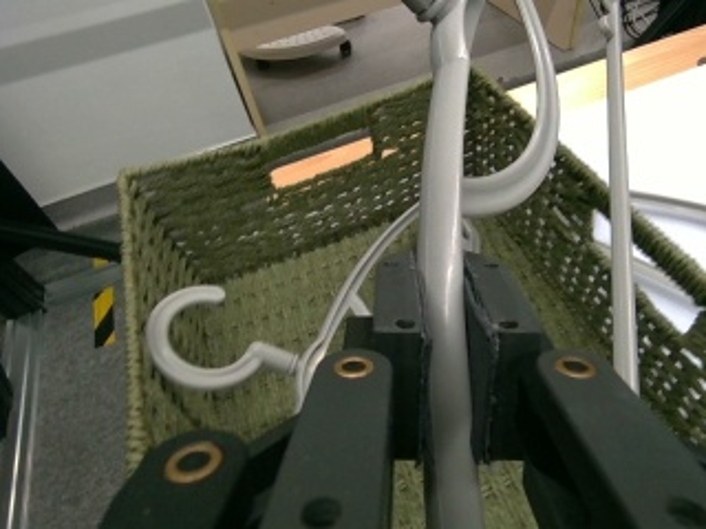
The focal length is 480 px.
quick q: the point at (402,236) farther from cam than the point at (321,404)? Answer yes or no.
yes
Which of the two, the point at (170,217) or the point at (155,106), is further from the camera?
The more distant is the point at (155,106).
Which lies at the greater depth: the point at (43,300) or the point at (442,309)?
The point at (43,300), it's more distant.
the depth at the point at (640,186)? Give it in inches. No need to be exact.
I'd say 16 inches.
what is distance between the point at (321,404) and the point at (402,236)
Give it in inches. No need to be exact.
That's roughly 13 inches.
Distance between the point at (170,217) and the point at (640,186) please
Give it in inches. No need to be exact.
I get 15 inches.
